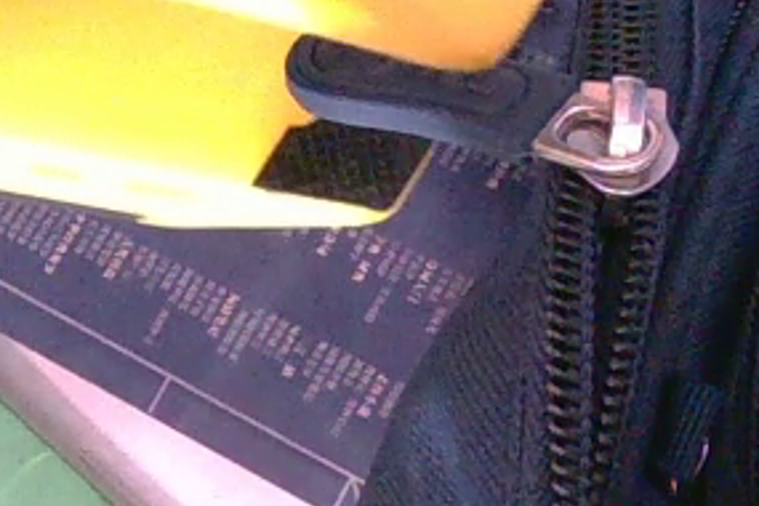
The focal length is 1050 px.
the slider at (603, 126) - width ... 0.4 inches
